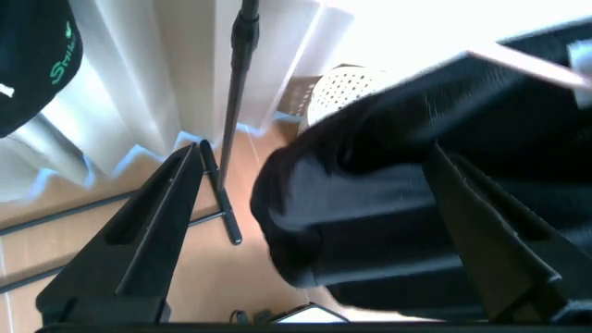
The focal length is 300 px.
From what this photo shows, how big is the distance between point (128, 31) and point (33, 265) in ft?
2.68

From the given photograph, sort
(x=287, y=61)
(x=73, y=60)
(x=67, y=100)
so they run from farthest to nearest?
(x=287, y=61)
(x=67, y=100)
(x=73, y=60)

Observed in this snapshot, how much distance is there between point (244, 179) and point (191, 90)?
443 mm

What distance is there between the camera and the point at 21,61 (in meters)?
0.37

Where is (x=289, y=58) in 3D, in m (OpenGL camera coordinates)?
(-0.009, 0.292, -0.812)

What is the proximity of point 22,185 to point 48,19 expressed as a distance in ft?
2.59

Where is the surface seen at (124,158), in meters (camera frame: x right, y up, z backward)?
(-0.610, 0.030, -1.082)

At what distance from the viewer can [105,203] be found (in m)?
1.02

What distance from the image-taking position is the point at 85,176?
99.9 centimetres

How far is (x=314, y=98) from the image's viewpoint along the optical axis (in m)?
1.00

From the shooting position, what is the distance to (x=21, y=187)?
0.92 m

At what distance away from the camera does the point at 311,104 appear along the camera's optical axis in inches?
40.27

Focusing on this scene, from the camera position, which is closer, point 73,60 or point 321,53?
point 73,60

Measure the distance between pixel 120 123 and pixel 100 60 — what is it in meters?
0.34

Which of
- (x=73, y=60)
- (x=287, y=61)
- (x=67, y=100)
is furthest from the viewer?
(x=287, y=61)

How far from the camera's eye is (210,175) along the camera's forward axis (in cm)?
113.5

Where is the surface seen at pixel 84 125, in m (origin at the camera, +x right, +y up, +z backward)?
(-0.518, 0.103, -0.741)

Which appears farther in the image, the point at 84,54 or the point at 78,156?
the point at 78,156

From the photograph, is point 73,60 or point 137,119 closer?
point 73,60

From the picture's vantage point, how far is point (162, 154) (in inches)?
43.07

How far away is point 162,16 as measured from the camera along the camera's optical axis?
1.908ft

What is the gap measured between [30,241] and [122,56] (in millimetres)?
755

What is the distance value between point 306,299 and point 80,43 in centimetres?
97.3
